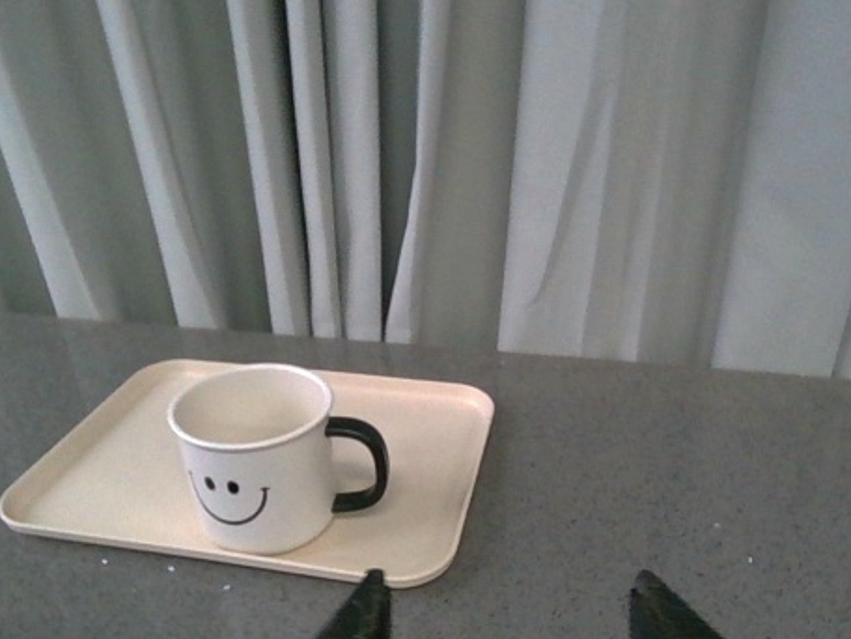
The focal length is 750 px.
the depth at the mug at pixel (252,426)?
18.9 in.
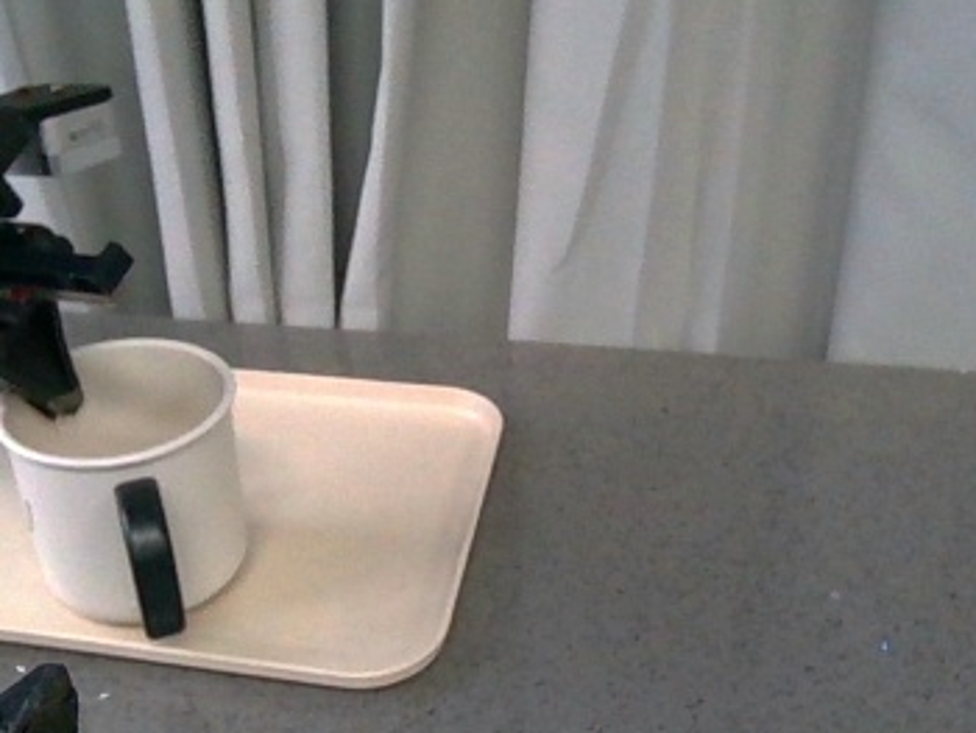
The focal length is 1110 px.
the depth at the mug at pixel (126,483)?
16.2 in.
